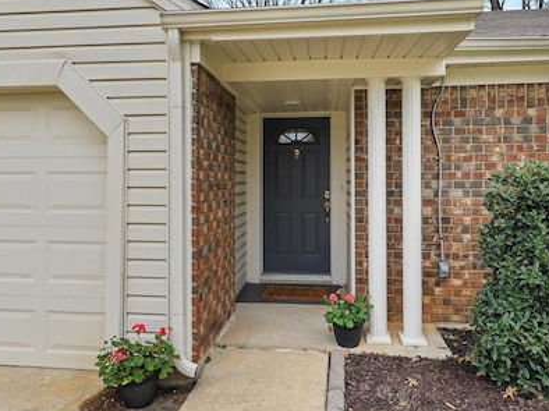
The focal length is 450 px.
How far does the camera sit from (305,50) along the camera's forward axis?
325 centimetres

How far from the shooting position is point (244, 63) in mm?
3569

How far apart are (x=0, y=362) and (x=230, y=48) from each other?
296 centimetres

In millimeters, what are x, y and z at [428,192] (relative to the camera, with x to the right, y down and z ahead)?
(1435, -126, 4152)

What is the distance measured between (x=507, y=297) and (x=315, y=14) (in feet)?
7.43

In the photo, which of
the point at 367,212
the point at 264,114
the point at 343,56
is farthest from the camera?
the point at 264,114

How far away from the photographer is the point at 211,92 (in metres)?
3.49

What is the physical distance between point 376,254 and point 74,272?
2.36m

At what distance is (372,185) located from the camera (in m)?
3.63

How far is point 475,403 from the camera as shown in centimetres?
282

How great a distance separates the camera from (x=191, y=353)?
3186 millimetres

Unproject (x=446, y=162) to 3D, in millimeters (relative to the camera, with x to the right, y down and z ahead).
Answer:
(1595, -409, 4110)

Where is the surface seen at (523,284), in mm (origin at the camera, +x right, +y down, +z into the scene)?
(1636, 514, 2966)

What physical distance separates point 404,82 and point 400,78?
6cm

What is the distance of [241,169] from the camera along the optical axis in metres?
5.30

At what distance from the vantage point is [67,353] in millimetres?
3417

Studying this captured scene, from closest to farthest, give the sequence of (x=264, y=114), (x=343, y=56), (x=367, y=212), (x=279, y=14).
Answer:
(x=279, y=14), (x=343, y=56), (x=367, y=212), (x=264, y=114)

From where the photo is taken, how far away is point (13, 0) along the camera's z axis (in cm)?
314

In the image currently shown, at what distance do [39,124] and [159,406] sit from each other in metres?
2.19

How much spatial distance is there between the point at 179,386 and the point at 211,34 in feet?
7.91

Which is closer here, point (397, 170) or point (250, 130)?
point (397, 170)

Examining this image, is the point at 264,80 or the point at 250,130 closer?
the point at 264,80

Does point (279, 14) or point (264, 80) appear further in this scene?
point (264, 80)
